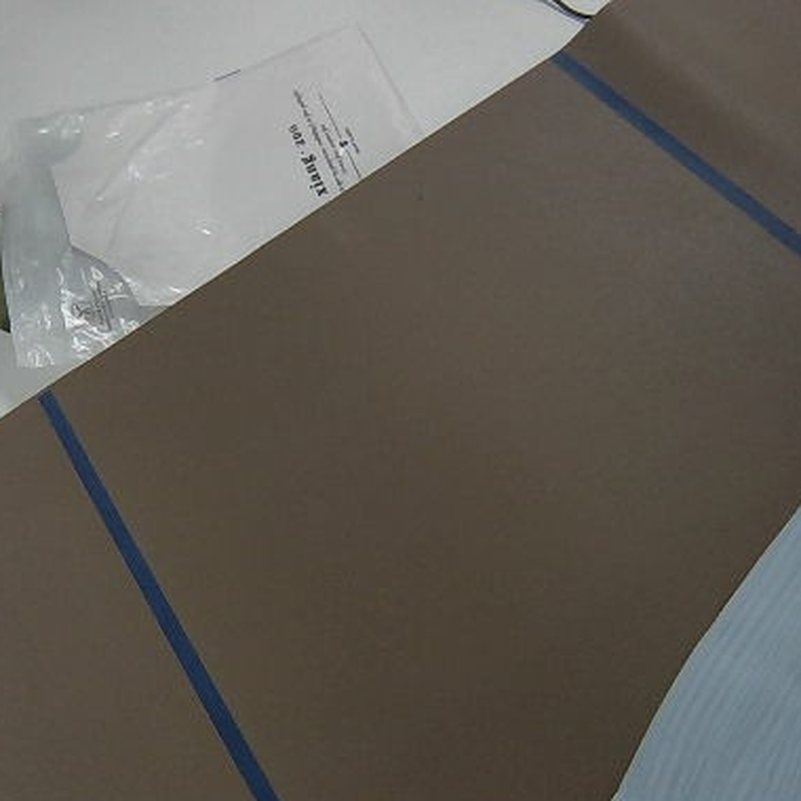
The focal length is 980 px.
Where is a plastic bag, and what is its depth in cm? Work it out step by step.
Location: (133, 201)
Endpoints: (5, 268), (374, 55)
Size in the image = sqrt((374 - 5)^2 + (268 - 55)^2) = 426 px
Actual size ≈ 35.6 cm
Depth = focal length * actual size / size in the image = 980 * 35.6 / 426 = 81.9 cm
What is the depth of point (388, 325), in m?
0.578
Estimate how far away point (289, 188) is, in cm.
77.9
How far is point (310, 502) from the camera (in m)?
0.538
